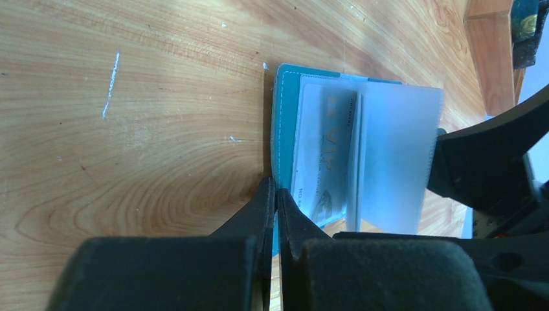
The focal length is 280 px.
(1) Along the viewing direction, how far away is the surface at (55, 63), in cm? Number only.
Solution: 8.1
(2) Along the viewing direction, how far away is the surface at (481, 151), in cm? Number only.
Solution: 17.9
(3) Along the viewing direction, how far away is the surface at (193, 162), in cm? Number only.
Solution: 11.9
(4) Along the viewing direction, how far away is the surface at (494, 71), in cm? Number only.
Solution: 45.5
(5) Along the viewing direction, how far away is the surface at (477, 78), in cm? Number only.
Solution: 48.9
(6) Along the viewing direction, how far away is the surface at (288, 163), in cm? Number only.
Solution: 15.2
